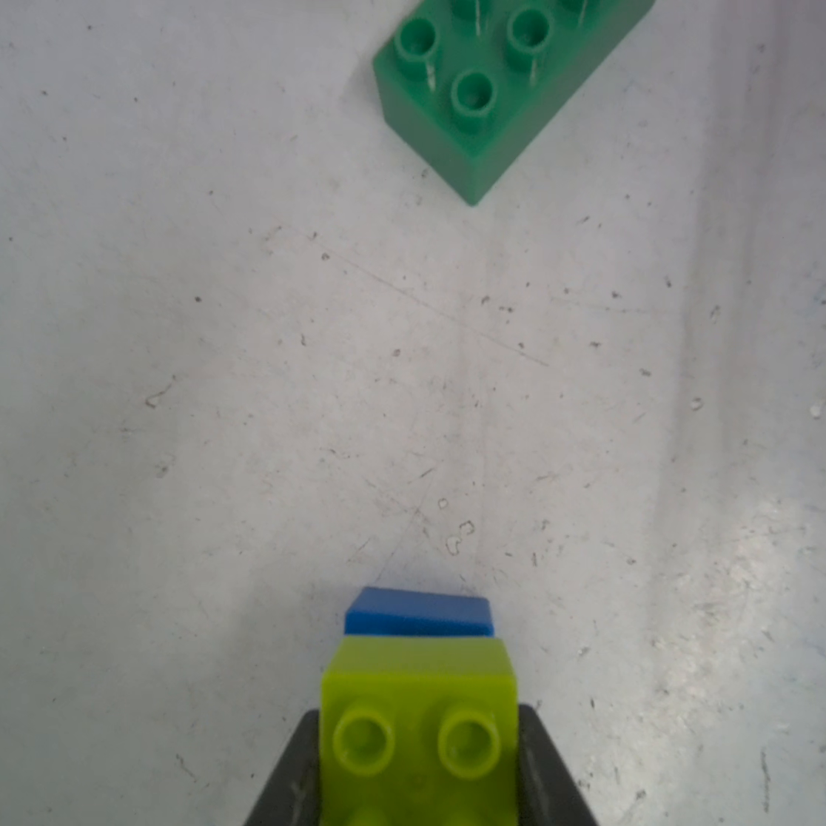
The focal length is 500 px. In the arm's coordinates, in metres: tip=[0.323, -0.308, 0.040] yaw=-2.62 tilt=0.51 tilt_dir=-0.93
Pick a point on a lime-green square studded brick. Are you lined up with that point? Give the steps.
Lime-green square studded brick: at (417, 698)
Where the gripper would land: (415, 728)
Offset right in the picture ≈ 0.003 m
Offset up in the picture ≈ 0.015 m
Picture right, in the arm's axes = (cos(yaw), sin(yaw)) = (cos(-2.62), sin(-2.62)) = (-0.867, -0.498)
Picture up, in the arm's axes = (-sin(yaw), cos(yaw)) = (0.498, -0.867)
Move = offset right × picture right + offset up × picture up = 0.003 × (-0.867, -0.498) + 0.015 × (0.498, -0.867) = (0.005, -0.014) m
Goal = tip + move = (0.323, -0.308) + (0.005, -0.014) = (0.328, -0.322) m
Length of the move = √(0.005² + (-0.014)²) = 0.015 m
Lined up (within 0.02 m)? 0.015 < 0.02, so yes
